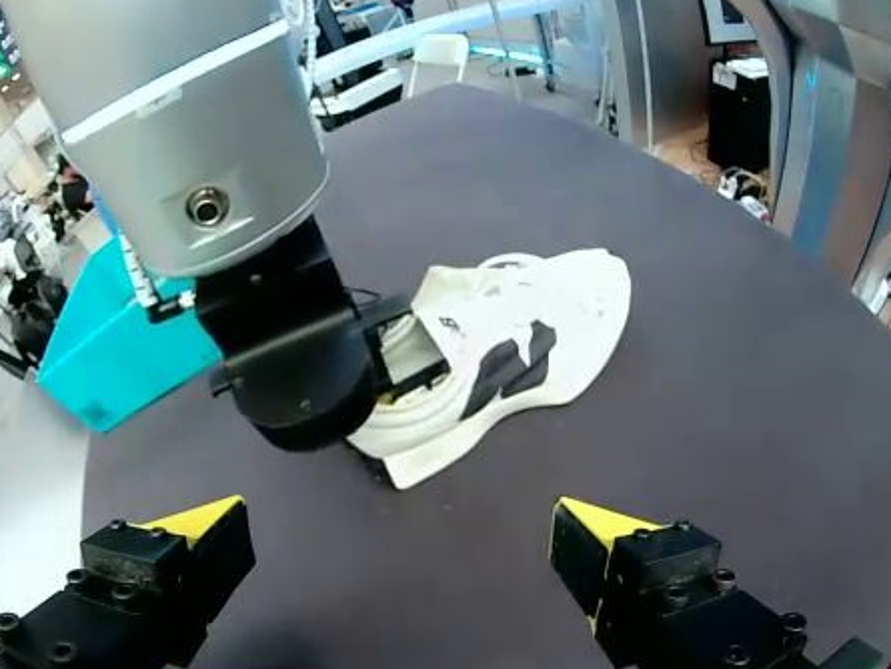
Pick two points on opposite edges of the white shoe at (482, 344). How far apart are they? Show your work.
Actual size ≈ 12.8 cm
Edge pixels: (440, 266), (518, 411)
Size in pixels = sqrt((518 - 440)^2 + (411 - 266)^2) = 165 px
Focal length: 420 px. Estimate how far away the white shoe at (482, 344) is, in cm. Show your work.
Distance from the camera = focal length * actual size / size in pixels = 420 * 12.8 / 165 = 32.6 cm
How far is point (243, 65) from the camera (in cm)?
10.1
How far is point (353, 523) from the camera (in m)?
0.328
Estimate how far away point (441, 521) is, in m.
0.308
